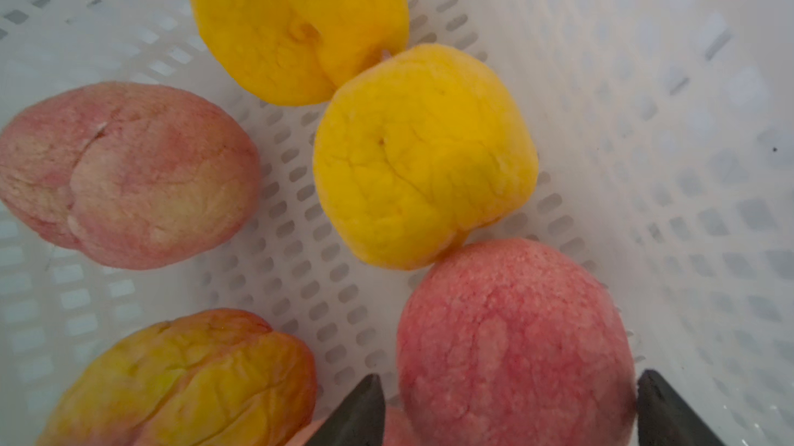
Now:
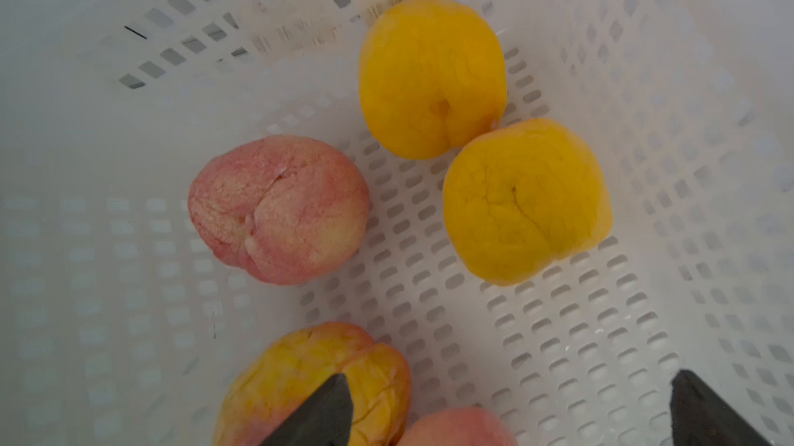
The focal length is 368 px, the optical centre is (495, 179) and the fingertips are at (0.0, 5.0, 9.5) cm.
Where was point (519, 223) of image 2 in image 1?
[392, 187]
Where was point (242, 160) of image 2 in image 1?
[43, 115]
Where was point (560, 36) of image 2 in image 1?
out of view
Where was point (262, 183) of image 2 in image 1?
[72, 143]
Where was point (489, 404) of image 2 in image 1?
[403, 401]
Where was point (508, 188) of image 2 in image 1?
[374, 141]
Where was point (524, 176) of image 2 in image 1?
[393, 122]
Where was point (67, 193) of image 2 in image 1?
out of view
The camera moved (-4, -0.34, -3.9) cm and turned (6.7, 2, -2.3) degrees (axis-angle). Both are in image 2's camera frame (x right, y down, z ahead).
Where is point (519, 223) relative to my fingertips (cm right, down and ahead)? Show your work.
In image 1: (392, 187)
Lens distortion: small
With the camera's turn undone = (392, 187) rotated by (-6.7, -2, 2.3) degrees = (376, 226)
Disparity in x = 376 − 519 = -143 px
Pixels from centre = 376 − 495 = -119 px
Depth = (focal length × move right − pixels from centre × move ahead) / disparity = (368 × (-4) − (-119) × (-3.9)) / (-143) = (-1472 − 464.1) / (-143) = -1936.1 / (-143) = 13.5 cm
Right of the camera = (x − centre x) × depth / focal length = (519 − 495) × 13.5 / 368 = 0.9 cm
Down from the camera = (y − centre y) × depth / focal length = (223 − 179) × 13.5 / 368 = 1.6 cm
From the fingertips = (right, down, depth) − fingertips = (0.9, 1.6, 13.5) − (0.0, 5.0, 9.5) = (0.9, -3.4, 4.0) cm
If I closed now, would that point be between the fingertips? no
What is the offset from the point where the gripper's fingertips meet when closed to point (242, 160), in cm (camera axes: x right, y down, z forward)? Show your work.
In image 1: (43, 115)
Lens distortion: small
With the camera's turn undone = (43, 115) rotated by (-6.7, -2, 2.3) degrees = (20, 138)
Disparity in x = 20 − 242 = -222 px
Pixels from centre = 20 − 495 = -475 px
Depth = (focal length × move right − pixels from centre × move ahead) / disparity = (368 × (-4) − (-475) × (-3.9)) / (-222) = (-1472 − 1852.5) / (-222) = -3324.5 / (-222) = 15.0 cm
Right of the camera = (x − centre x) × depth / focal length = (242 − 495) × 15.0 / 368 = -10.3 cm
Down from the camera = (y − centre y) × depth / focal length = (160 − 179) × 15.0 / 368 = -0.8 cm
From the fingertips = (right, down, depth) − fingertips = (-10.3, -0.8, 15.0) − (0.0, 5.0, 9.5) = (-10.3, -5.8, 5.5) cm
If I closed now, would that point be between the fingertips? no
